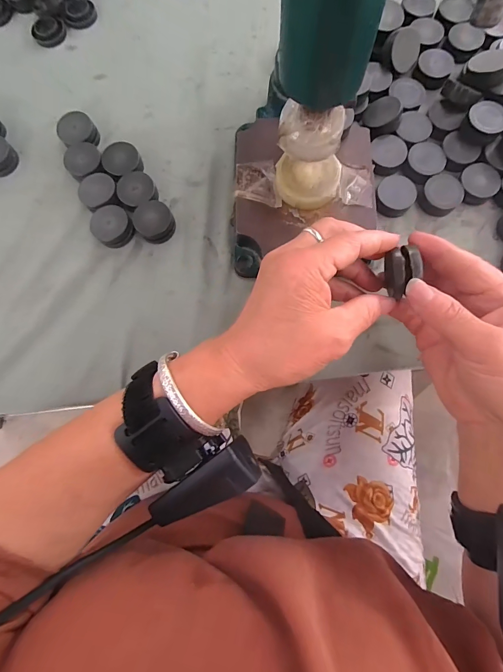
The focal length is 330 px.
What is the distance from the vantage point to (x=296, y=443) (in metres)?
0.380

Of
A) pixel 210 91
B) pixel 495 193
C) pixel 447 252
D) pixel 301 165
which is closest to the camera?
pixel 447 252

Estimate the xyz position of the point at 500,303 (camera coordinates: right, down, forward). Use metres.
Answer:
(0.147, -0.019, 0.192)

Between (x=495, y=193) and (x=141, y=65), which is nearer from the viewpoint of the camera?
(x=495, y=193)

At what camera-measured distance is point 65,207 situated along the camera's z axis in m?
0.303

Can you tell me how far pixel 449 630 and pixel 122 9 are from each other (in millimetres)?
598

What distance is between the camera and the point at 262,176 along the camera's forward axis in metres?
0.265

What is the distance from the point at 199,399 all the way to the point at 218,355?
0.088 ft

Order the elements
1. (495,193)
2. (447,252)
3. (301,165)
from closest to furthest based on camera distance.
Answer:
(447,252)
(301,165)
(495,193)

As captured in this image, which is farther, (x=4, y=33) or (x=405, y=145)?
(x=4, y=33)

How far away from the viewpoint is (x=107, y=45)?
13.15 inches

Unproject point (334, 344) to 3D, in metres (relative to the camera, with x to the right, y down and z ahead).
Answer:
(0.046, 0.004, 0.181)

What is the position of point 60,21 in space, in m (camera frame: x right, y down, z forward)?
(-0.197, -0.324, 0.335)

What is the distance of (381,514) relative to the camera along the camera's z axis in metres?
0.319

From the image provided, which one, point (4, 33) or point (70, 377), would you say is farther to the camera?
point (4, 33)

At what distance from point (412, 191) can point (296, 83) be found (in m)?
0.156

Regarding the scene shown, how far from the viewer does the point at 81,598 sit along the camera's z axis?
17.8cm

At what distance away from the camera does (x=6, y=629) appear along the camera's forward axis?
0.550 feet

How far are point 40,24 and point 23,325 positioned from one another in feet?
1.035

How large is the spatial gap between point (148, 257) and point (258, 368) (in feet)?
0.550

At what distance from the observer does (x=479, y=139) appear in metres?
0.282

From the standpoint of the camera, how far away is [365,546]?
24.5 centimetres

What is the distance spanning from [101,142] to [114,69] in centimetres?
8.6
